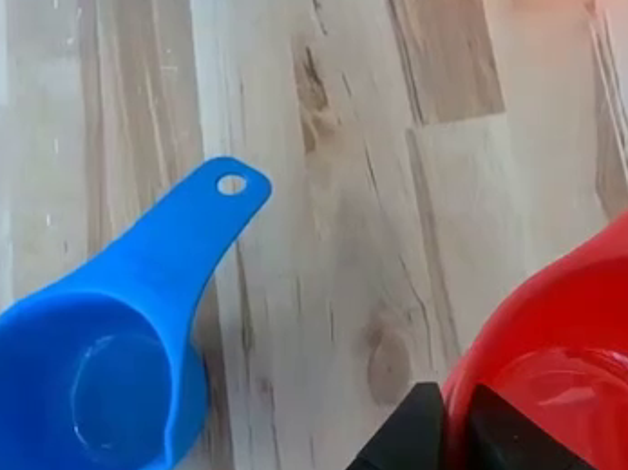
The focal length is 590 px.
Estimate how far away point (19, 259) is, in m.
0.253
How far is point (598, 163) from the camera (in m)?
0.248
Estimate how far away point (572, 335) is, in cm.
12.7
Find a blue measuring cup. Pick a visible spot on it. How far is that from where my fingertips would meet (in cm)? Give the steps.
Where the fingertips would meet: at (454, 413), depth ≈ 11.0 cm
Blue measuring cup: at (84, 378), depth ≈ 23.6 cm
Ahead = object depth − fingertip depth = 23.6 − 11.0 = 12.6 cm
Right of the fingertips ≈ -13.8 cm
Down from the fingertips ≈ 0.9 cm
Straight-line distance = √(ahead² + right² + down²) = √(12.6² + (-13.8)² + 0.9²) = 18.7 cm
